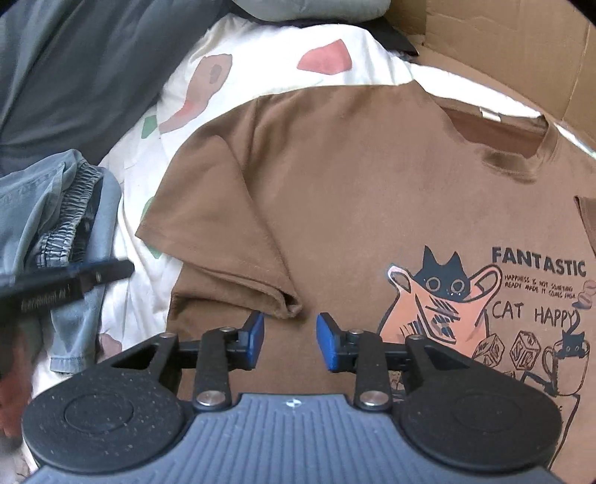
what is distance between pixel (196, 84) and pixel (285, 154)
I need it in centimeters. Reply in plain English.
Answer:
It comes to 22.4 centimetres.
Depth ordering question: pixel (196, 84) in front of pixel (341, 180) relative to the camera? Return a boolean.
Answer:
False
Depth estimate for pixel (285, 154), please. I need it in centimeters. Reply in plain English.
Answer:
25.4 centimetres, roughly.
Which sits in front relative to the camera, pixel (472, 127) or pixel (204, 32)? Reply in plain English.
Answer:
It's pixel (472, 127).
